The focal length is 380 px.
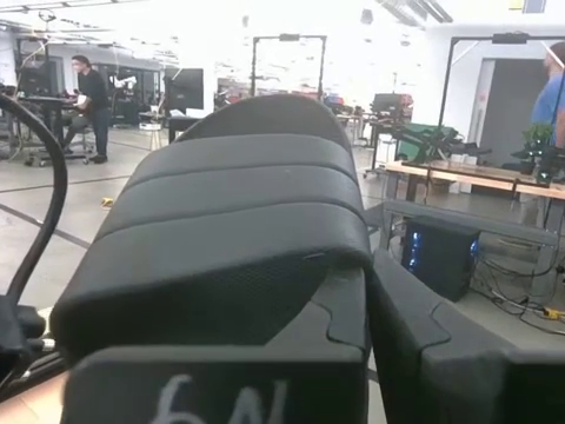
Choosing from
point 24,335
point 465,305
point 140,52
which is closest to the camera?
point 24,335

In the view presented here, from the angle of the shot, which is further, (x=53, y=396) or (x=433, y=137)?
(x=433, y=137)

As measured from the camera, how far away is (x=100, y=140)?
4.729 m

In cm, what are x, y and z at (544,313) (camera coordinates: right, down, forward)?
(177.6, 69.2, 242.0)

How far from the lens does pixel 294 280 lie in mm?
105

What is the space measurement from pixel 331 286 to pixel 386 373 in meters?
0.020

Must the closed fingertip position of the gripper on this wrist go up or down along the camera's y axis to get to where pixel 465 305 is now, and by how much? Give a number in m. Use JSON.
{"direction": "down", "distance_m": 0.621}

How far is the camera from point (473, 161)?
2954 mm

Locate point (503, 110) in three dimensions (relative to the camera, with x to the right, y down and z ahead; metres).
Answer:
(2.099, -0.970, 3.420)

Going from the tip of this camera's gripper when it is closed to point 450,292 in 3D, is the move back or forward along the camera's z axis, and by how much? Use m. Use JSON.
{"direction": "forward", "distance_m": 2.447}

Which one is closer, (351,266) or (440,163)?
(351,266)

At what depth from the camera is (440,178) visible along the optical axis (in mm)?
2603

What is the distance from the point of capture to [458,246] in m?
2.491

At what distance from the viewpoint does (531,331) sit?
2.224 m

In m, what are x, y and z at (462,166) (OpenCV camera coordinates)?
(1.351, -0.342, 2.746)

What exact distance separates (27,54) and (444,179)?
15.329 ft

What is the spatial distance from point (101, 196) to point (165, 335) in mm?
4175

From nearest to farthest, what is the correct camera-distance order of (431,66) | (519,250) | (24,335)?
1. (24,335)
2. (519,250)
3. (431,66)

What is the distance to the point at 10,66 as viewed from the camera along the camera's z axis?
4.489 metres

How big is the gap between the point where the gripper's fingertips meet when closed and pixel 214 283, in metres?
0.039

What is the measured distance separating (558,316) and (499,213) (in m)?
0.786

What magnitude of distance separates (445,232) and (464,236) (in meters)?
0.127

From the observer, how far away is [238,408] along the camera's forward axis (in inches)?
1.39

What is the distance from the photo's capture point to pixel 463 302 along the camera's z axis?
2.523 meters

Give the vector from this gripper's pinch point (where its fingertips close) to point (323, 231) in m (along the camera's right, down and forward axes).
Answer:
(-0.009, -0.012, 0.001)

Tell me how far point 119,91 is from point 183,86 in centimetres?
142.7
